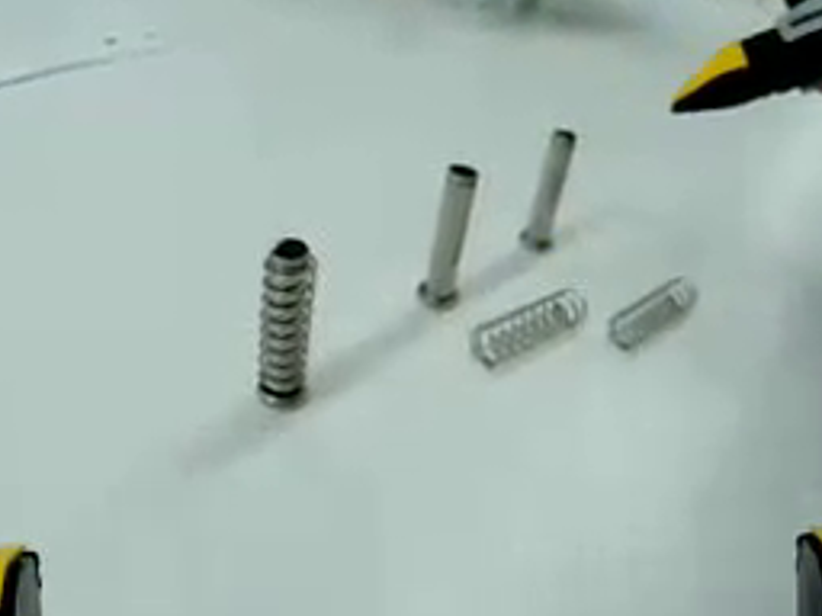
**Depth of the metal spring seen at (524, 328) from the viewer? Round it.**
27 centimetres

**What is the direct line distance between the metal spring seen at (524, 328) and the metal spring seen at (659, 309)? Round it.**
7 centimetres

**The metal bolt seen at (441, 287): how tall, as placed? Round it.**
6 centimetres

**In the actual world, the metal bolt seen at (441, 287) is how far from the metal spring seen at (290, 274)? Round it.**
10 centimetres

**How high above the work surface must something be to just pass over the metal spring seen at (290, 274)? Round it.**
6 centimetres

